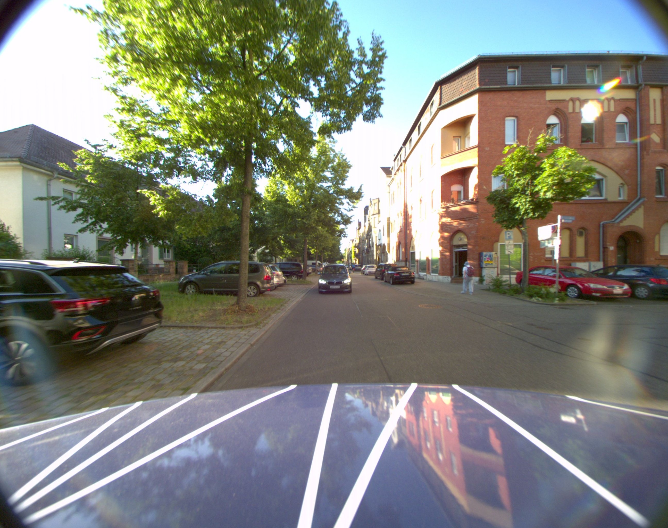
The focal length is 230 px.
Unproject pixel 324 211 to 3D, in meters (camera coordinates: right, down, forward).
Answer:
(-0.81, -3.99, 17.07)

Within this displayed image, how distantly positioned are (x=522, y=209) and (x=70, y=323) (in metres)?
14.9

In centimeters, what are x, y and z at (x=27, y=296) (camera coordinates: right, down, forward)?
(-388, 37, 296)

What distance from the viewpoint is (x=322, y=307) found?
8.87 metres

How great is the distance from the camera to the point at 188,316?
268 inches

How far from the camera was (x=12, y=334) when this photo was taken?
2682 mm

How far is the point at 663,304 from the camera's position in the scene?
997 cm

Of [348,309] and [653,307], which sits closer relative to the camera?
[348,309]

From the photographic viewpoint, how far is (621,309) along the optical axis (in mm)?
9103

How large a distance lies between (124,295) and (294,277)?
17.3 metres

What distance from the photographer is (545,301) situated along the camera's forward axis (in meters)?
9.95

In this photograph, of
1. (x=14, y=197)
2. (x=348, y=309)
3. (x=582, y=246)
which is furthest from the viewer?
(x=582, y=246)

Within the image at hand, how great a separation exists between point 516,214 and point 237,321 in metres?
13.7

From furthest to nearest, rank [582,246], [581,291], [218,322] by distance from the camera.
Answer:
[582,246]
[581,291]
[218,322]

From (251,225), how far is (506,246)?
60.8 ft

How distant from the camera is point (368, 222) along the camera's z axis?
61.1 metres

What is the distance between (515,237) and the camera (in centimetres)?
1577

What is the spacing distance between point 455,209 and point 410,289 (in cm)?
689

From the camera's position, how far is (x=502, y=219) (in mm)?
11891

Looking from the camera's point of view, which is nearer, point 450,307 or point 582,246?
point 450,307

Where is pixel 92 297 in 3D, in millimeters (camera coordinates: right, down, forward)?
(-3469, 440, 3352)

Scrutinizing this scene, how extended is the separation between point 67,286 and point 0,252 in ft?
33.0

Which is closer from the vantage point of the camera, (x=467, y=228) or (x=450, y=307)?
(x=450, y=307)
